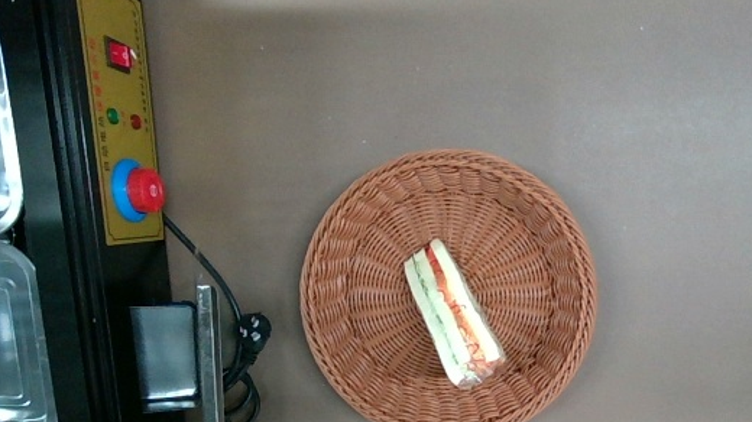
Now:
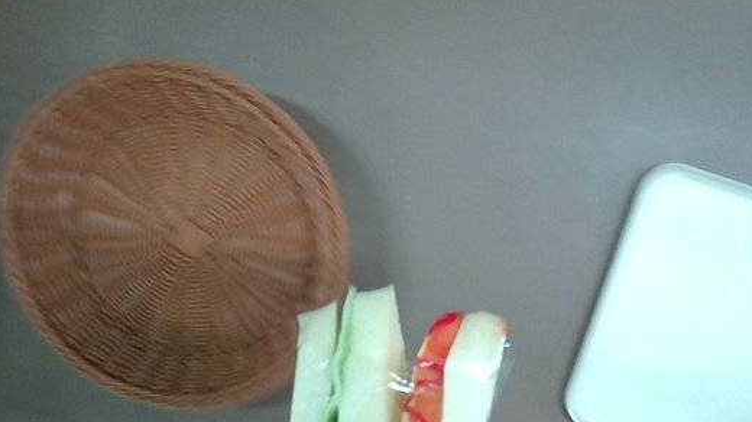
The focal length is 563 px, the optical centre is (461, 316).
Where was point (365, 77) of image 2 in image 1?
[575, 131]
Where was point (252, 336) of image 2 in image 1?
[508, 369]
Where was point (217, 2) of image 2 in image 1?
[444, 92]
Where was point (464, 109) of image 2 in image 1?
[663, 142]
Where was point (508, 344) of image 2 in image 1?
[728, 338]
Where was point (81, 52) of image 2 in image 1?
[337, 156]
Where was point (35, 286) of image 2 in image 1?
[334, 357]
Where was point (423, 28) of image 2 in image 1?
[619, 80]
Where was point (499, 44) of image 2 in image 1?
[686, 81]
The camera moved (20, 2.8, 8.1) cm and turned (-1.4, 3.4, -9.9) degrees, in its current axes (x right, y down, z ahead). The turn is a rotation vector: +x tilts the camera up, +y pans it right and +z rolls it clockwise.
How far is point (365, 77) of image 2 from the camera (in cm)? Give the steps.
In image 1: (575, 131)
Lens distortion: small
Without the rotation = (575, 131) rotated by (1.4, -3.4, 9.9) degrees = (573, 137)
Shift in x = 573 − 365 = 208 px
Pixels from centre = 573 − 461 = 112 px
Depth = (focal length × move right − pixels from centre × move ahead) / shift = (563 × 20 − 112 × 8.1) / 208 = (11260 − 907.2) / 208 = 10352.8 / 208 = 49.8 cm
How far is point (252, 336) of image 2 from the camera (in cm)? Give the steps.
In image 1: (508, 369)
Lens distortion: small
Without the rotation = (508, 369) rotated by (1.4, -3.4, 9.9) degrees = (466, 359)
Shift in x = 466 − 252 = 214 px
Pixels from centre = 466 − 461 = 5 px
Depth = (focal length × move right − pixels from centre × move ahead) / shift = (563 × 20 − 5 × 8.1) / 214 = (11260 − 40.5) / 214 = 11219.5 / 214 = 52.4 cm
